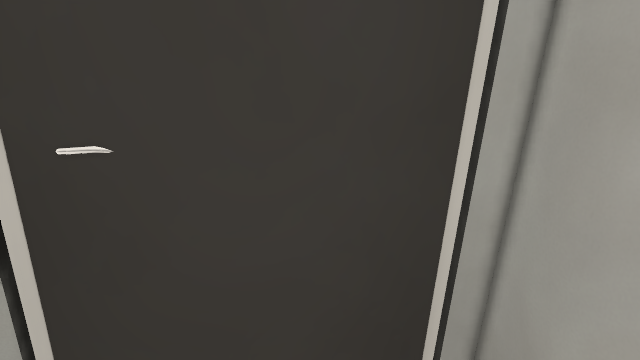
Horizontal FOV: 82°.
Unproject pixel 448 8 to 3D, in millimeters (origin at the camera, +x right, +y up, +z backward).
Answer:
(225, 301, -650)

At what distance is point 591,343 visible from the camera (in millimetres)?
644

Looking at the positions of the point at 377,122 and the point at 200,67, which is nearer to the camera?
the point at 200,67

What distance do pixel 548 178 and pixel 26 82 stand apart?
0.911 metres

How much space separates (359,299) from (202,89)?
540mm

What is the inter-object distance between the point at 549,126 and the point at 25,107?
905 mm

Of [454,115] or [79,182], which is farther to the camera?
[454,115]

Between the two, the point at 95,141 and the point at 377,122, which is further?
the point at 377,122

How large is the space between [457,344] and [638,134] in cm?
63.2

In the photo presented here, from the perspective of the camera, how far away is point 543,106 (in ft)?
2.401

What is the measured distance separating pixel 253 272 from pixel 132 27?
476 mm

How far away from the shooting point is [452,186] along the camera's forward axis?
772 mm

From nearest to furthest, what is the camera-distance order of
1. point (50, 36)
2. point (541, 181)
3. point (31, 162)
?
point (50, 36)
point (31, 162)
point (541, 181)

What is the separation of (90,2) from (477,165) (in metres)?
0.742

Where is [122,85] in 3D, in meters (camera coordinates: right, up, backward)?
(-0.309, 0.148, -0.581)

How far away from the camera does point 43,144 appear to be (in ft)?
1.918

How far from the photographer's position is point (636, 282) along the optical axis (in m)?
0.568

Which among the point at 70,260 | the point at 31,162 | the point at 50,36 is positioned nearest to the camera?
the point at 50,36

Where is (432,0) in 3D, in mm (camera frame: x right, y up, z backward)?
(194, 310, -640)

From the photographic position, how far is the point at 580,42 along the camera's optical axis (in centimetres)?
65.0

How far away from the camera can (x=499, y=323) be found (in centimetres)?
87.2

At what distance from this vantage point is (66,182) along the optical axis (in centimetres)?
61.0

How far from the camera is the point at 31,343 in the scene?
737 millimetres
